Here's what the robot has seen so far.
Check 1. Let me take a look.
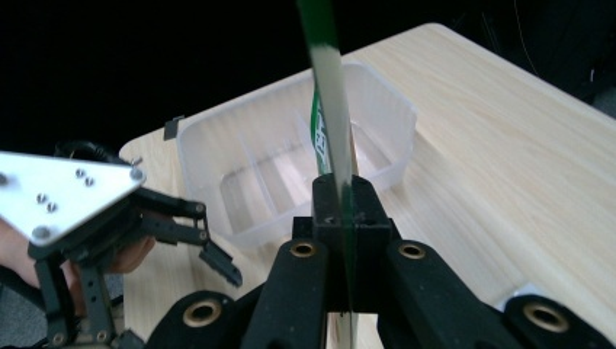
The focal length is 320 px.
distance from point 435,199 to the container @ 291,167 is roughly 0.179 meters
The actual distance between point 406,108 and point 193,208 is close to 0.225 meters.
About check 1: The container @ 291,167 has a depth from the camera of 0.415 meters.
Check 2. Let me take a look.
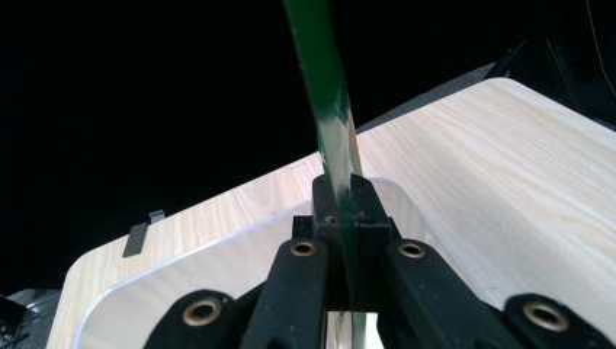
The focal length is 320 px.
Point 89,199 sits 0.860 meters from the camera.
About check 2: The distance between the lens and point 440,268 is 0.063 meters.
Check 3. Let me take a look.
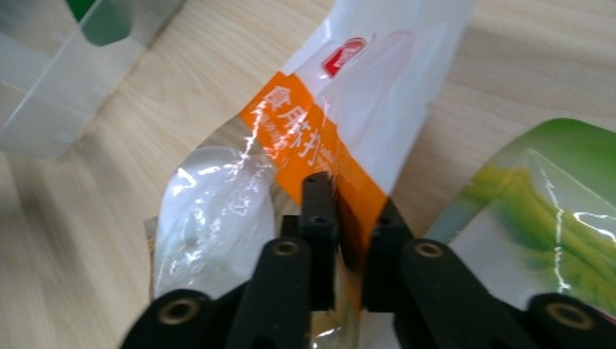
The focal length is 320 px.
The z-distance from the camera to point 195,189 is 0.148 meters.
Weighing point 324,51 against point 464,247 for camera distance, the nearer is point 464,247.
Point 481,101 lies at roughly 0.143 meters from the camera.
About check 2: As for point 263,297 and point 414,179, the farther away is point 414,179.
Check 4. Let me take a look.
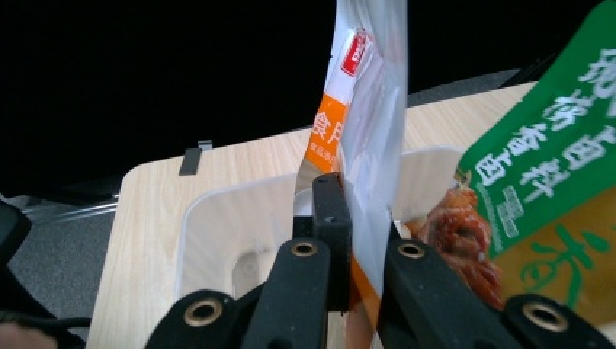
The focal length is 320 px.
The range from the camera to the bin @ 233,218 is 0.277 meters.
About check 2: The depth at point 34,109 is 0.673 meters.
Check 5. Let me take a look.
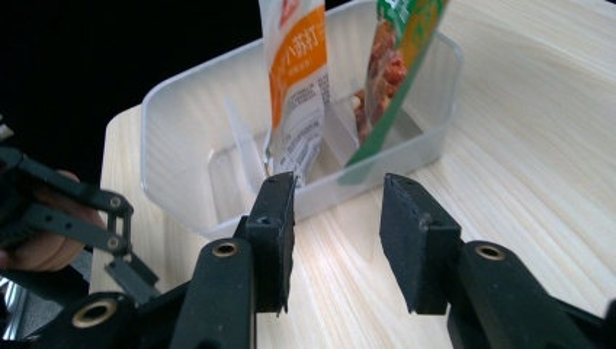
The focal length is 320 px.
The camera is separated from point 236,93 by 0.314 meters.
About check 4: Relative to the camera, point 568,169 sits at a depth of 0.167 meters.
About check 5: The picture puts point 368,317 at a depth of 0.215 meters.
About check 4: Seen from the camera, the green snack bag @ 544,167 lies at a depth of 0.183 meters.
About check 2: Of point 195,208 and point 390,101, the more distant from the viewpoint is point 390,101.
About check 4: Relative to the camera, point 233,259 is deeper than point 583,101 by 0.130 meters.
